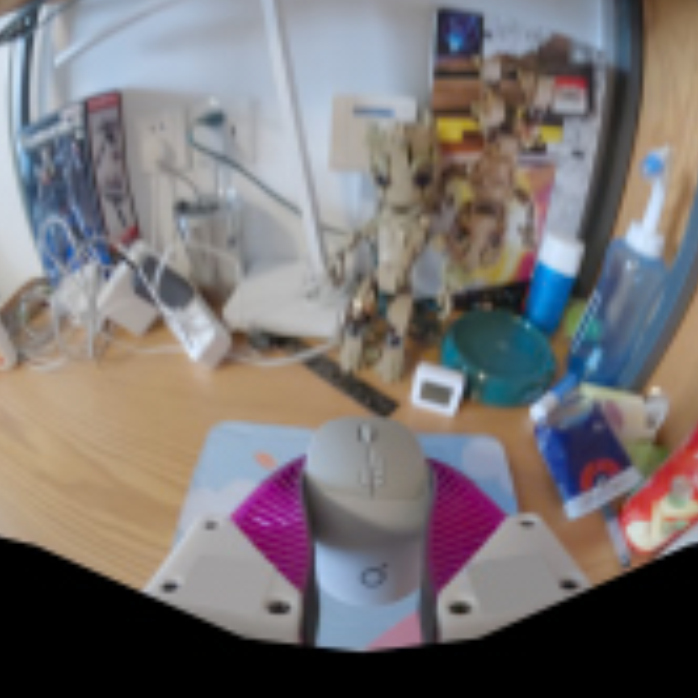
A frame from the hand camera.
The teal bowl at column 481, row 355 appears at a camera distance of 35.5 cm.
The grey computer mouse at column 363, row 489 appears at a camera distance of 12.3 cm.
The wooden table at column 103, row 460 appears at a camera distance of 27.4 cm.
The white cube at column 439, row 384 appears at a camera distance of 31.7 cm.
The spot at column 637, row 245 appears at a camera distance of 24.2 cm.
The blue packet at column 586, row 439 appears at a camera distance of 26.6 cm.
